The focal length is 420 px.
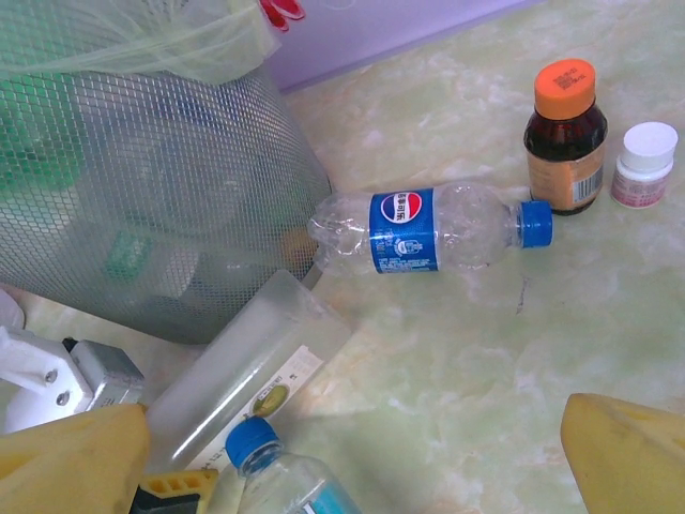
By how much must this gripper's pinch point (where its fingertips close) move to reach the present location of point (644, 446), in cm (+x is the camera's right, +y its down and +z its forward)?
(4.7, -0.6, -2.6)

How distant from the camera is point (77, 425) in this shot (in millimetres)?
80

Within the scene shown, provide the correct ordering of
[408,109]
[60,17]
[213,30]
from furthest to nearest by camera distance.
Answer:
[408,109]
[213,30]
[60,17]

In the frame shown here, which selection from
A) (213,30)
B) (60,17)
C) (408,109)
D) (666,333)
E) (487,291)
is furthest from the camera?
(408,109)

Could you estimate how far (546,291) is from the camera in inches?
10.42

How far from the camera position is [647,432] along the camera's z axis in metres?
0.070

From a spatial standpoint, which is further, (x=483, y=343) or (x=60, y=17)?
(x=483, y=343)

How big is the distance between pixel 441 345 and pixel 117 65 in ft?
0.762

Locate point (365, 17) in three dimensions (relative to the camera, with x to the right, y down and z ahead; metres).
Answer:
(0.022, -0.265, 0.456)

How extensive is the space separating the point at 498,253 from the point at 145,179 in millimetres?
205

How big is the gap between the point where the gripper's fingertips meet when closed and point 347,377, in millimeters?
203

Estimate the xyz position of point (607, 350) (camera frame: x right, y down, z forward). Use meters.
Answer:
(0.149, 0.053, 0.235)

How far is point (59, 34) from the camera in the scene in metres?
0.142

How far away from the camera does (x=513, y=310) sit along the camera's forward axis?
267 millimetres

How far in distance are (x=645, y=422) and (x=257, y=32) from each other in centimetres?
24.9

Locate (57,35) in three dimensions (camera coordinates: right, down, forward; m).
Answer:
(-0.100, -0.077, 0.142)

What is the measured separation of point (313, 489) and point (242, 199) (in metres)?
0.169

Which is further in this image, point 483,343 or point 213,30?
point 483,343

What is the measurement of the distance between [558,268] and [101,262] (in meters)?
0.269

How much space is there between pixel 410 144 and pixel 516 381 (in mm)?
223

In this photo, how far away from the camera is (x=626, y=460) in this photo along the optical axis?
0.234 feet

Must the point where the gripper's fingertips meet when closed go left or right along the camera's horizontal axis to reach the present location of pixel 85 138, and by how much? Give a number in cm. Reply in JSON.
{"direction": "left", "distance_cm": 10.8}

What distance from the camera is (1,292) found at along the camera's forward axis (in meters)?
0.486

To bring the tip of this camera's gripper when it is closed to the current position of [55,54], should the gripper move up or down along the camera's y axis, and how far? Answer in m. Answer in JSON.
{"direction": "up", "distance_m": 0.108}

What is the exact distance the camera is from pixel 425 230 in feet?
0.854

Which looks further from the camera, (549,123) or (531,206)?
(531,206)

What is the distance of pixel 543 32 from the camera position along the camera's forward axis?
37.7 cm
